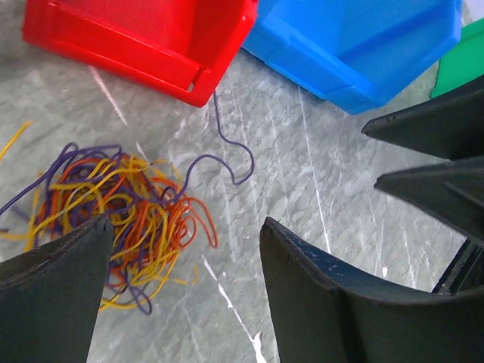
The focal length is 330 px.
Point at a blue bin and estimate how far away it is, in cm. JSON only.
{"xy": [352, 48], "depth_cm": 32.7}
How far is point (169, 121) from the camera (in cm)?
25.1
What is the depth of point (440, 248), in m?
0.406
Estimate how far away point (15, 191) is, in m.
0.198
